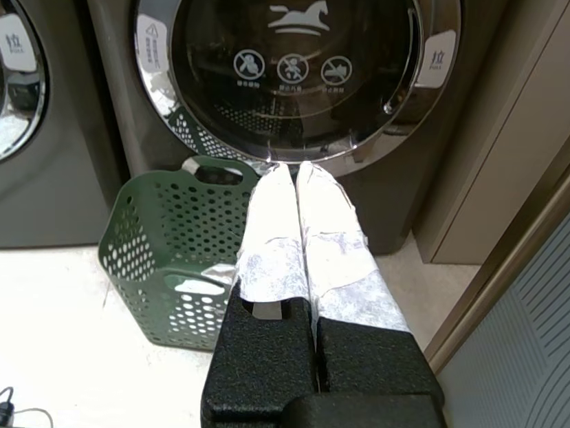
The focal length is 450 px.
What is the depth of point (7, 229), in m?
1.080
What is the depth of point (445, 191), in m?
1.010
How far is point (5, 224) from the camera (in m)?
1.067
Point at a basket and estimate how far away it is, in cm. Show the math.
Location: (174, 230)
Edges: (147, 337), (191, 158)
Apparent size = sqrt((191 - 147)**2 + (337 - 158)**2) = 184 px
Real size ~ 38.5 cm
Depth = focal length * real size / apparent size = 450 * 38.5 / 184 = 94.2 cm
